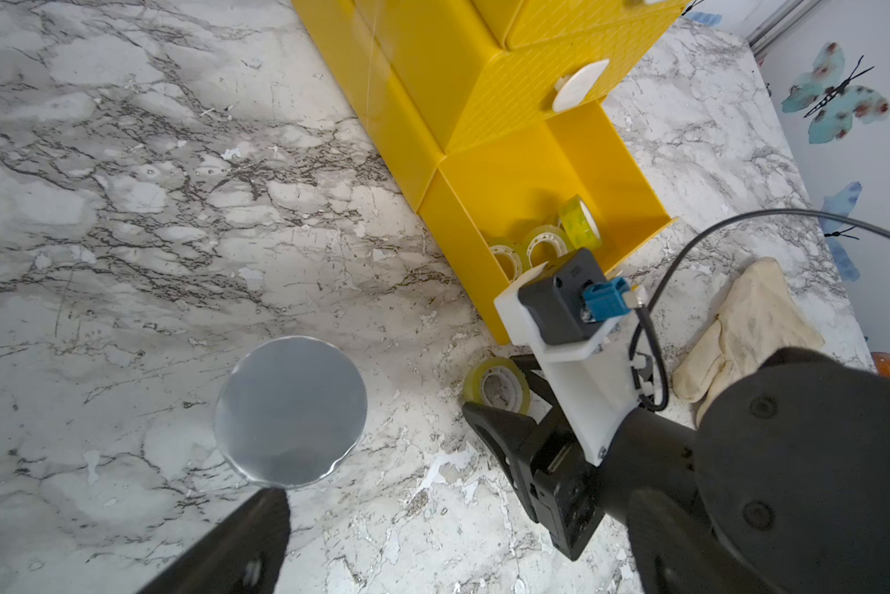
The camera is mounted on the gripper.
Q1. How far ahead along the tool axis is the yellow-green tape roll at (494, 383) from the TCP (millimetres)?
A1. 157 millimetres along the approach axis.

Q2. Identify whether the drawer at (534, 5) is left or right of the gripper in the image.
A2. That's right.

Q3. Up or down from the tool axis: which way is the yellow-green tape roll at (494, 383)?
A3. The gripper should go down.

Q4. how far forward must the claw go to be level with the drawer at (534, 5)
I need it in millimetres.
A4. Still 119 millimetres.

